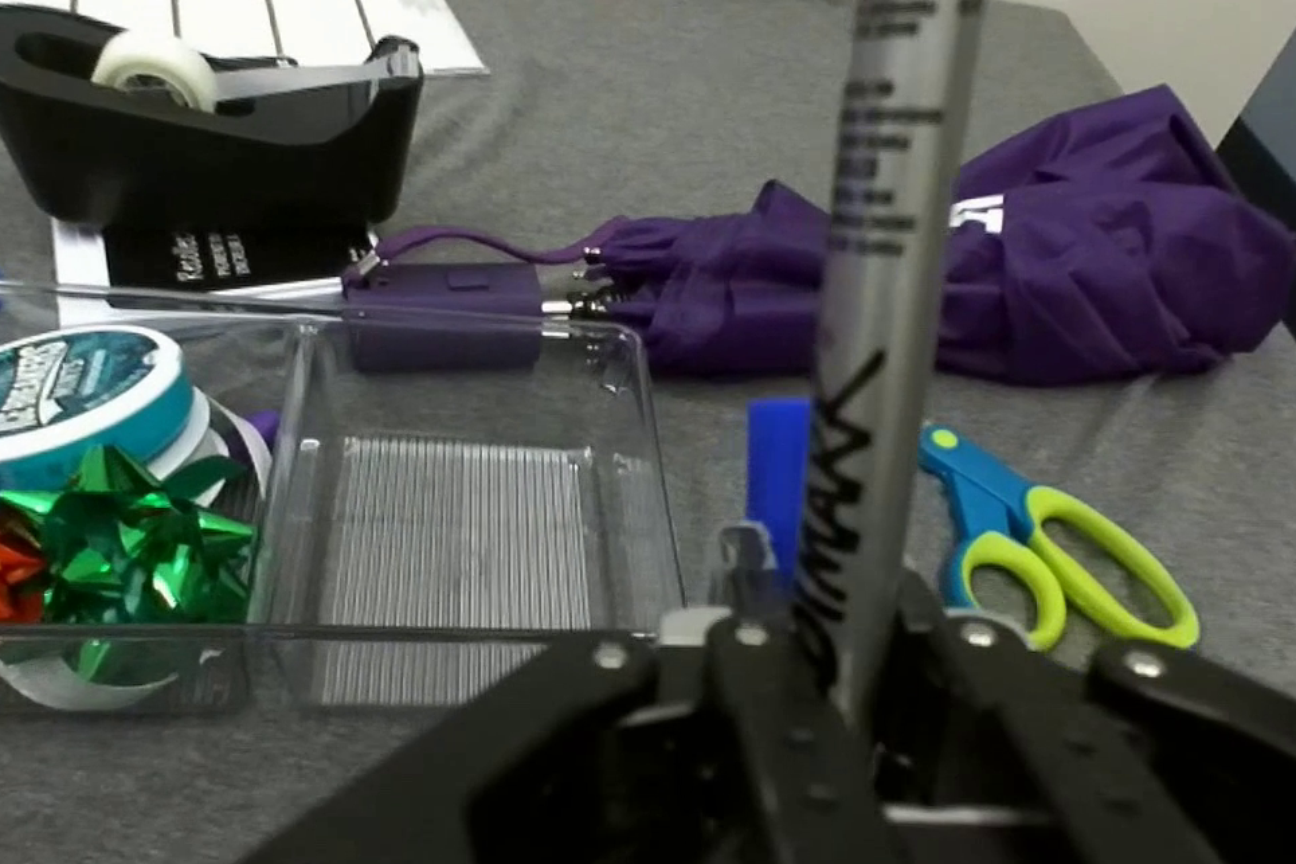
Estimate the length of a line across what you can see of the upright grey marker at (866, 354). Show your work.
Real span ≈ 1.4 cm
Edge pixels: (815, 347), (932, 364)
Span in pixels = √((932 − 815)² + (364 − 347)²) = 118 px
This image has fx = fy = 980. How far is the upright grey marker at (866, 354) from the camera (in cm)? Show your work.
Distance from the camera = focal length × real span / span in pixels = 980 × 1.4 / 118 = 11.6 cm
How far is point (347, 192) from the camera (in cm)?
39.8
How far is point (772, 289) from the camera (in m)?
0.395
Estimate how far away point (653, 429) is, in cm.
34.8
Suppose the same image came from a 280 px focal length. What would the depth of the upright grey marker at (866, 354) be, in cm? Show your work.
Distance from the camera = focal length × real span / span in pixels = 280 × 1.4 / 118 = 3.3 cm
